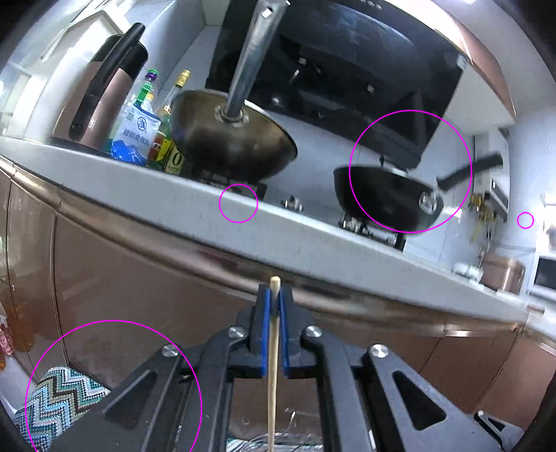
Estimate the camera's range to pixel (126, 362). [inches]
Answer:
Around 7.6 in.
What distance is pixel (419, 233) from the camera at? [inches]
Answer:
Around 18.2 in.
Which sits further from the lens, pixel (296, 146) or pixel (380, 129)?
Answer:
Pixel (380, 129).
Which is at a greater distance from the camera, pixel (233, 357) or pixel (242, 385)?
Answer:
Pixel (242, 385).
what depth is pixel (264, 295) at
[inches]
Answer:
Around 4.4 in.
